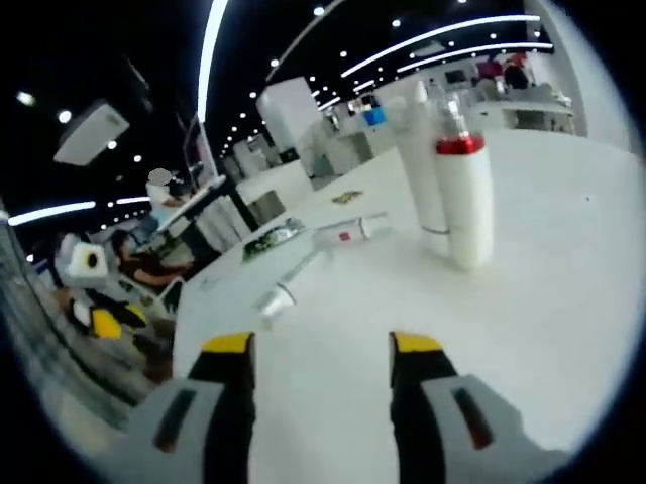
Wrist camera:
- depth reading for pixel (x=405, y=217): 31.4 cm
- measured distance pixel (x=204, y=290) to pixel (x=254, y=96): 531.8 cm
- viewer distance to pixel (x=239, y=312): 28.6 cm
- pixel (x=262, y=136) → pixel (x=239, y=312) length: 569.9 cm
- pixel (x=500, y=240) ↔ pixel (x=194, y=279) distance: 64.2 cm
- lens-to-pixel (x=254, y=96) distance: 405.3 cm
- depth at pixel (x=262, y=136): 498.2 cm
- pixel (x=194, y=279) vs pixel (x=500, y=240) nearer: Pixel (x=500, y=240)
